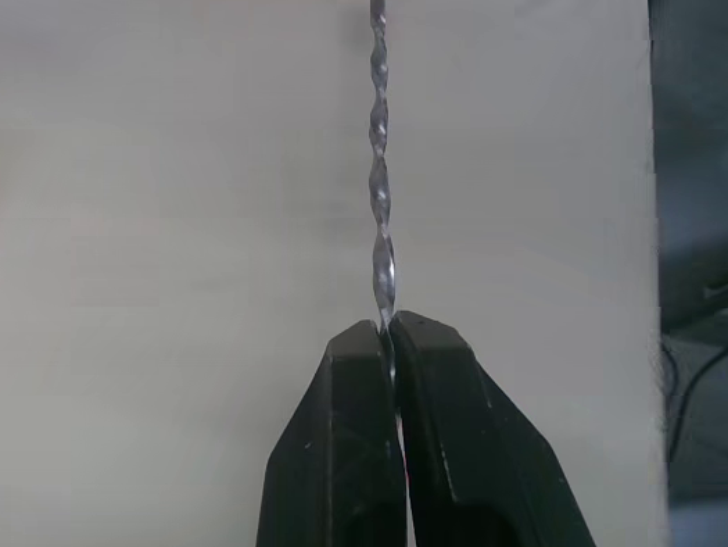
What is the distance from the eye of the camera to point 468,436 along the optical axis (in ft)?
0.217

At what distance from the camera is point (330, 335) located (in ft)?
0.433

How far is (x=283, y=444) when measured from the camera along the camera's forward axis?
68mm

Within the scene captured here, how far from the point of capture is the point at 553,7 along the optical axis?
0.227 meters

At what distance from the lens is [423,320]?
90 millimetres

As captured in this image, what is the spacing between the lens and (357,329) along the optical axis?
3.35 inches

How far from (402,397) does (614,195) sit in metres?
0.124

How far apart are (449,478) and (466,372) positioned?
17 millimetres

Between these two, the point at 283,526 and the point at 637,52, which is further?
the point at 637,52

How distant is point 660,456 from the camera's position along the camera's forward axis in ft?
0.408

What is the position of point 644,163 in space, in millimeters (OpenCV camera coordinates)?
(89, -35, 177)

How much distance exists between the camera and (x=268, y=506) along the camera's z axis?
62mm

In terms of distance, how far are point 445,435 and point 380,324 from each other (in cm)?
6.3

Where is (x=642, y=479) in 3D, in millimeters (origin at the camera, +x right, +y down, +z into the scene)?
(62, 46, 121)

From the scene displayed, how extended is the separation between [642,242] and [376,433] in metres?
0.126

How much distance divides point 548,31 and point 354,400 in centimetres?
20.0

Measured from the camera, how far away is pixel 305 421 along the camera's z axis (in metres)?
0.070

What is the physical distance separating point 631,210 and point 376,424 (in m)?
0.133

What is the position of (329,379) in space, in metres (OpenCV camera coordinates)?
(-0.005, 0.014, 0.074)
